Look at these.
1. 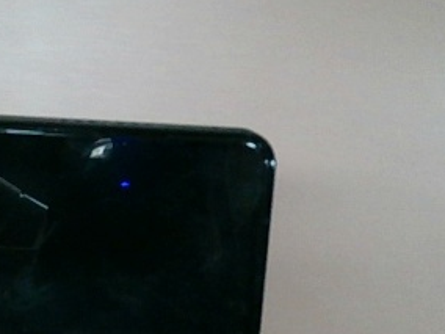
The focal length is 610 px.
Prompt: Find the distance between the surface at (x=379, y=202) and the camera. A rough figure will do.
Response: 0.38 m.

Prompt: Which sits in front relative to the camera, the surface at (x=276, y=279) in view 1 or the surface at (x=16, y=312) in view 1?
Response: The surface at (x=16, y=312) in view 1.

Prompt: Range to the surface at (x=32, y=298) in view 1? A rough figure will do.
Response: 0.12 m.

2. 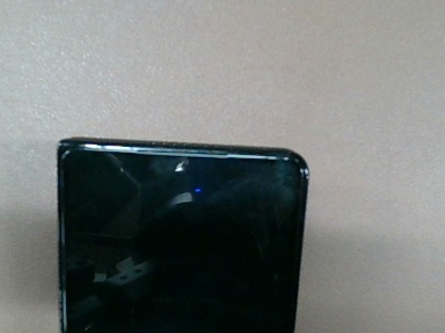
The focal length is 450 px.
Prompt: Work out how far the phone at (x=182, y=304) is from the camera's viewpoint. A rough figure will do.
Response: 0.13 m.

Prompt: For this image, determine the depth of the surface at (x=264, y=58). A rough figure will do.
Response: 0.16 m.

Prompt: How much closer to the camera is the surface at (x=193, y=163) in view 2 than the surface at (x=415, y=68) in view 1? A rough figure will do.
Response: 0.25 m.

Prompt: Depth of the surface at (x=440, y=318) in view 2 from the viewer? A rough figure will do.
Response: 0.18 m.

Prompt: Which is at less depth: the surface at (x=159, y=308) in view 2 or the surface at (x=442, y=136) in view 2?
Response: The surface at (x=159, y=308) in view 2.

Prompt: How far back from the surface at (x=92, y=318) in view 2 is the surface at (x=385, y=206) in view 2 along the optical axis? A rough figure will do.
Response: 0.04 m.

